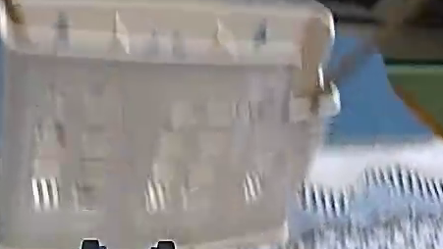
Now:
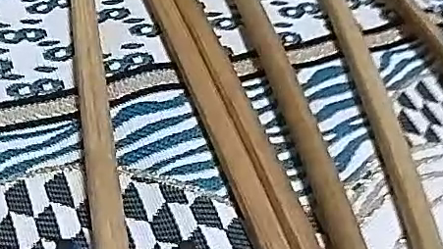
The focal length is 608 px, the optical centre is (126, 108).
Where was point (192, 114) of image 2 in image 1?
out of view
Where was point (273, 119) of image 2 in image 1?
out of view
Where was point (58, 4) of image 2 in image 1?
out of view
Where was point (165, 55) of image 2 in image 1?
out of view
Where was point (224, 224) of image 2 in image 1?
out of view
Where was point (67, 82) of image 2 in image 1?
out of view
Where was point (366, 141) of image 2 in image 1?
out of view
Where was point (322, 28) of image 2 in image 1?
out of view
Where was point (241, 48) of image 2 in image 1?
out of view
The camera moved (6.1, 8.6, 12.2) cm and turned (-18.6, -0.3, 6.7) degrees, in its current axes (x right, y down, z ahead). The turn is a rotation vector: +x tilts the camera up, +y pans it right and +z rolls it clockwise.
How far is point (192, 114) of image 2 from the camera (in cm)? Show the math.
In image 1: out of view, so can't triangulate
Estimated depth ≈ 15.9 cm
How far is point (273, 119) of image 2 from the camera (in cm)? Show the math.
In image 1: out of view, so can't triangulate
Estimated depth ≈ 16.2 cm
